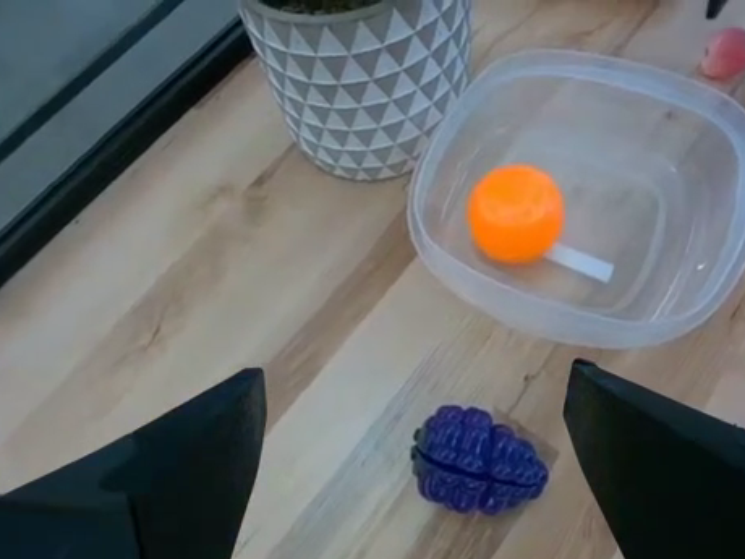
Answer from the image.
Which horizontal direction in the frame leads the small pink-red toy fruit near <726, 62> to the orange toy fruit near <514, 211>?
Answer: Left.
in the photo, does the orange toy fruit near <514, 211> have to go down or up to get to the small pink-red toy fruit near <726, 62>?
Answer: Up.
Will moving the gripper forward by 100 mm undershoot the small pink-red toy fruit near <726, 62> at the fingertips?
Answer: Yes.
